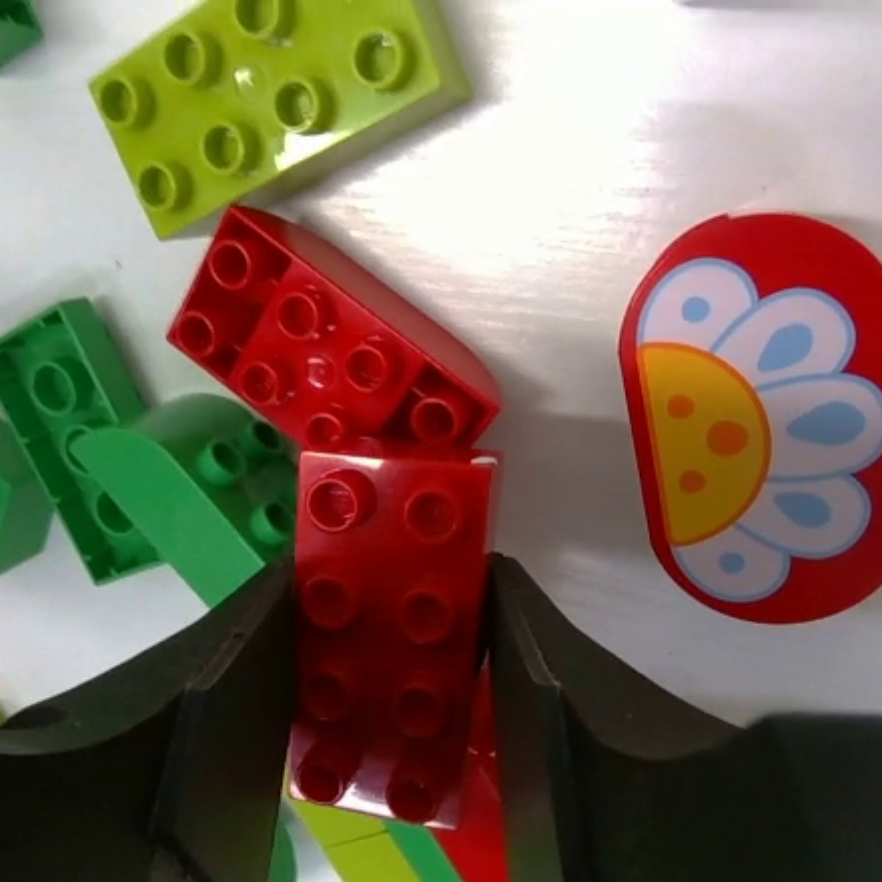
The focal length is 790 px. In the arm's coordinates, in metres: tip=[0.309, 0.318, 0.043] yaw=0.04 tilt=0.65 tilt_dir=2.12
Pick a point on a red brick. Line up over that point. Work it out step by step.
Red brick: pixel (387, 662)
Spot straight below the gripper: (393, 576)
Error right in the picture ≈ 0.008 m
Error up in the picture ≈ -0.004 m
Picture right, in the arm's axes = (cos(yaw), sin(yaw)) = (cos(0.04), sin(0.04)) = (0.999, 0.040)
Picture up, in the arm's axes = (-sin(yaw), cos(yaw)) = (-0.040, 0.999)
Move = error right × picture right + error up × picture up = 0.008 × (0.999, 0.040) + (-0.004) × (-0.040, 0.999) = (0.008, -0.004) m
New position = tip + move = (0.309, 0.318) + (0.008, -0.004) = (0.317, 0.314) m
Length of the move = √(0.008² + (-0.004)²) = 0.009 m
Already lined up (within 0.02 m)? 0.009 < 0.02, so yes
